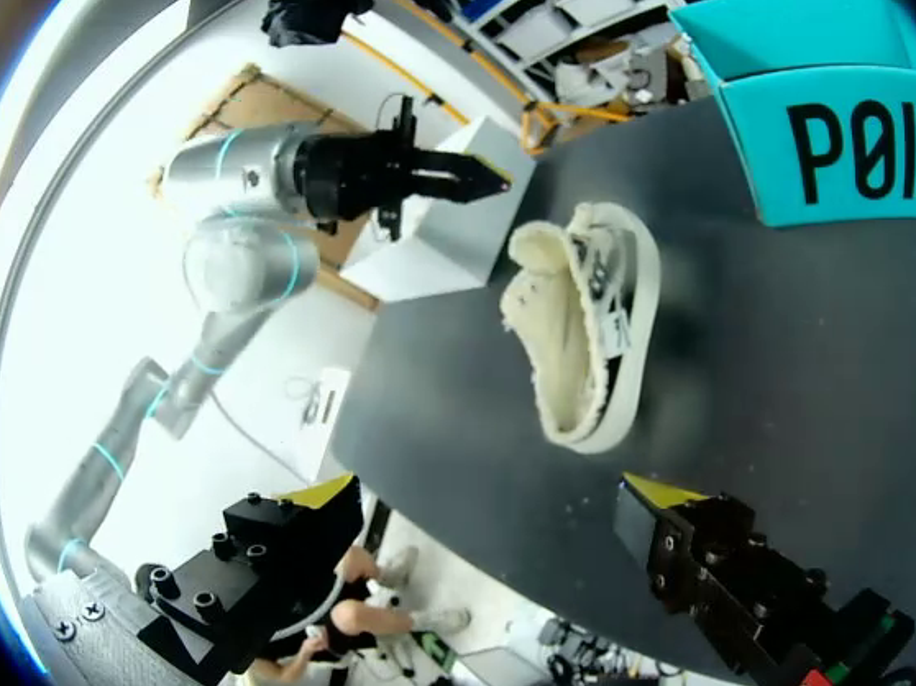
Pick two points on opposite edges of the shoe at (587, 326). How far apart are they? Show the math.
Actual size: about 13.2 cm
Opposite edges: (502, 314), (648, 335)
Size in pixels = sqrt((648 - 502)^2 + (335 - 314)^2) = 148 px
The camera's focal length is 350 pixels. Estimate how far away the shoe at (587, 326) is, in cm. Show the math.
Distance from the camera = focal length * actual size / size in pixels = 350 * 13.2 / 148 = 31.2 cm
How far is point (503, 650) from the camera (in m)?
0.84
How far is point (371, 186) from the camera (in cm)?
23.6
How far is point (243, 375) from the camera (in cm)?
124.2
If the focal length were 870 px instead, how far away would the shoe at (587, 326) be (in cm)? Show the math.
Distance from the camera = focal length * actual size / size in pixels = 870 * 13.2 / 148 = 77.6 cm
